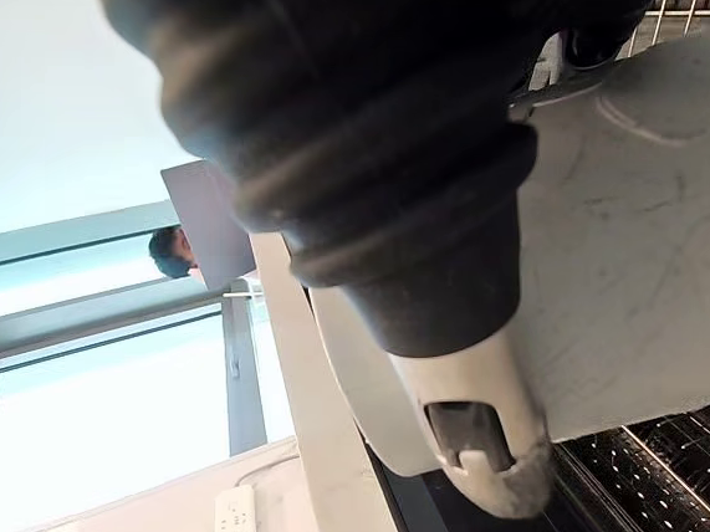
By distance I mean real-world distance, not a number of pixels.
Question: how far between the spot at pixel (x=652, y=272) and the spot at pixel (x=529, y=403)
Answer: Approx. 3.9 cm.

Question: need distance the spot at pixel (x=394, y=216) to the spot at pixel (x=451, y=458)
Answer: Approx. 5.9 cm.

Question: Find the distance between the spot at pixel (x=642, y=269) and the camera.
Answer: Approx. 8.1 cm.

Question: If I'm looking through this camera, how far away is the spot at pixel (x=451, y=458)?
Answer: Approx. 8.2 cm.

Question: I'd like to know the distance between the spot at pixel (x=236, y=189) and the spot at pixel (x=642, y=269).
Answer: Approx. 8.4 cm.

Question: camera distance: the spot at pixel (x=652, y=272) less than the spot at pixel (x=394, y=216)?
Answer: No.

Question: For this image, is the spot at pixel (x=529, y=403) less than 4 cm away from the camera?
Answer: No.

